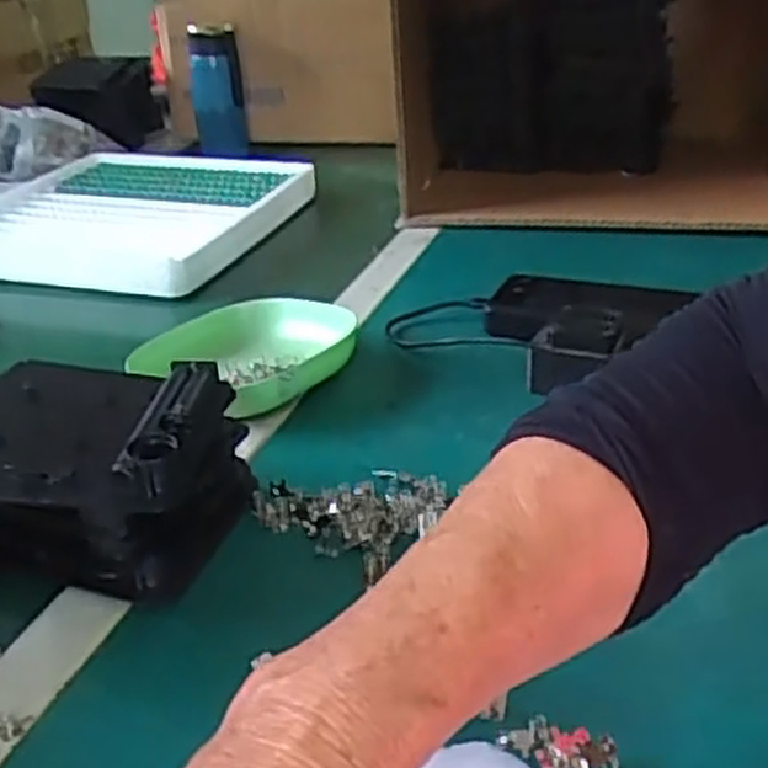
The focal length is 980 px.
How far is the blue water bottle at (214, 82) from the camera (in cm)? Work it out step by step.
Endpoints: (209, 26), (224, 156)
Real span ≈ 15.7 cm
Apparent span = √((224 - 209)² + (156 - 26)²) = 131 px
Depth = focal length · real span / apparent span = 980 · 15.7 / 131 = 117.5 cm
